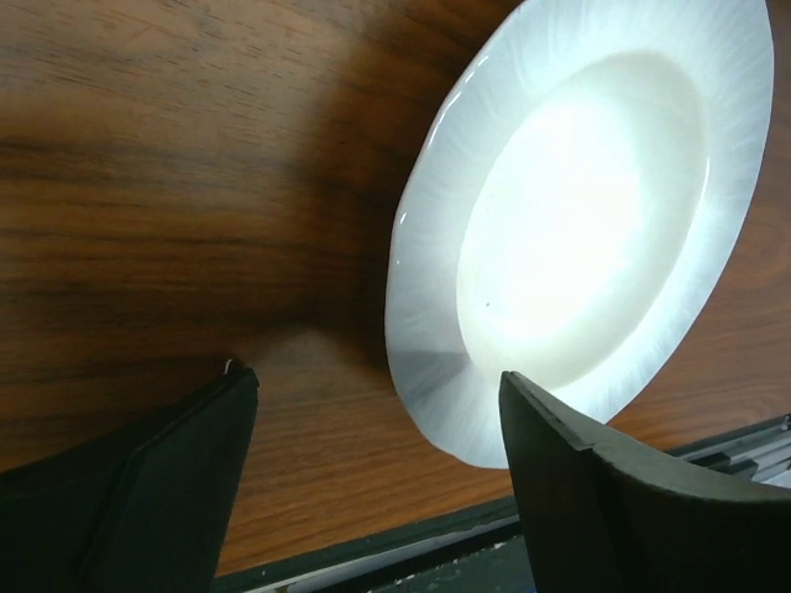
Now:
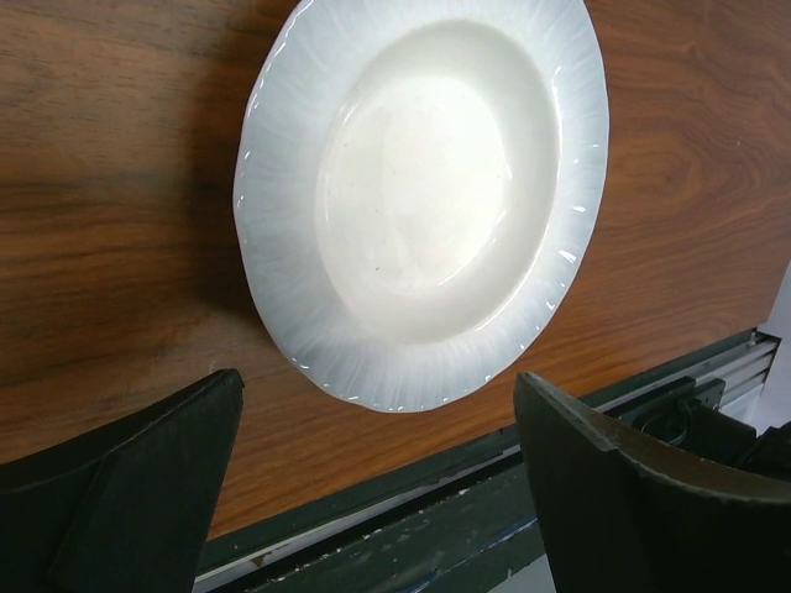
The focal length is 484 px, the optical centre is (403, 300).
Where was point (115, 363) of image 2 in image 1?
[202, 367]
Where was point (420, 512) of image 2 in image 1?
[455, 561]
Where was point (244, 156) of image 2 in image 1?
[422, 166]
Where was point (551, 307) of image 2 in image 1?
[649, 373]
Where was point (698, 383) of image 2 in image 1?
[733, 462]
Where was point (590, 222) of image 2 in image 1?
[706, 290]
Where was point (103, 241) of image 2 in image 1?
[224, 230]
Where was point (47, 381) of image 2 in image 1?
[129, 376]
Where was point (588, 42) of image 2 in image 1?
[764, 100]
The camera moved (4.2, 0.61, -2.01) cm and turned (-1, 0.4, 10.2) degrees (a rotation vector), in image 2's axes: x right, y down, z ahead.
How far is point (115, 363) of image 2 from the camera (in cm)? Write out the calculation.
In image 1: (202, 367)
Lens distortion: small
Without the rotation = (202, 367) rotated by (1, -0.4, -10.2) degrees = (213, 393)
Disparity in x = 213 - 115 = 98 px
Pixels from centre = 213 - 403 = -190 px
Depth = (focal length * move right - pixels from centre * move ahead) / disparity = (484 * 4.2 - (-190) * (-2.01)) / 98 = (2032.8 - 381.9) / 98 = 1650.9 / 98 = 16.8 cm
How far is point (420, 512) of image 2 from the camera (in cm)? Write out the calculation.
In image 1: (455, 561)
Lens distortion: small
Without the rotation = (455, 561) rotated by (1, -0.4, -10.2) degrees = (495, 537)
Disparity in x = 495 - 420 = 75 px
Pixels from centre = 495 - 403 = 92 px
Depth = (focal length * move right - pixels from centre * move ahead) / disparity = (484 * 4.2 - 92 * (-2.01)) / 75 = (2032.8 - (-184.92)) / 75 = 2217.72 / 75 = 29.6 cm
